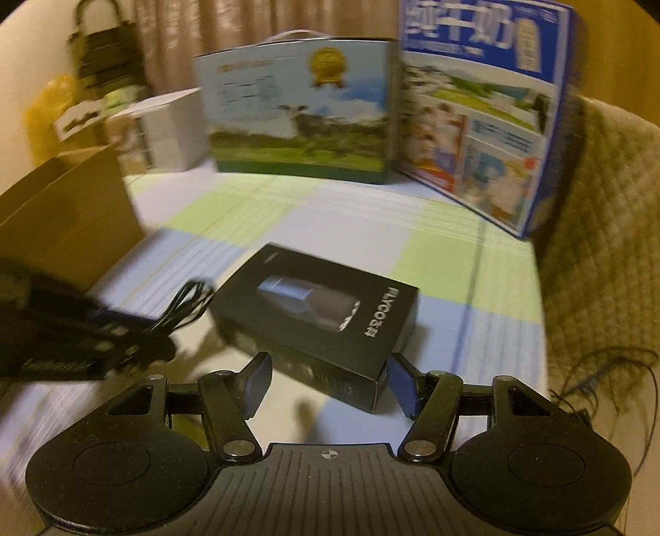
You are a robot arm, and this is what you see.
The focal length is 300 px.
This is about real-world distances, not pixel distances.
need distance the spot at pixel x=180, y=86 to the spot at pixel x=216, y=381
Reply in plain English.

The distance is about 73.7 inches.

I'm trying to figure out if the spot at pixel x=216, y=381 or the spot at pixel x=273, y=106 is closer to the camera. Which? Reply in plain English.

The spot at pixel x=216, y=381 is in front.

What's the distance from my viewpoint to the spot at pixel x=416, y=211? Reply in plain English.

I'd say 13.8 inches.

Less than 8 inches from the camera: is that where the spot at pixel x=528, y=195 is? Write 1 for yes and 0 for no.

0

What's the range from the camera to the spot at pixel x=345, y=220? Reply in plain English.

Approximately 13.3 inches.

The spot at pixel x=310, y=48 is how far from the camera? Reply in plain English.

11.4 inches, roughly.

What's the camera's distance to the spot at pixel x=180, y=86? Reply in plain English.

52.2 inches from the camera.

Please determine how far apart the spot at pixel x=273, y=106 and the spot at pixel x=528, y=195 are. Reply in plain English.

I'd say 13.1 inches.

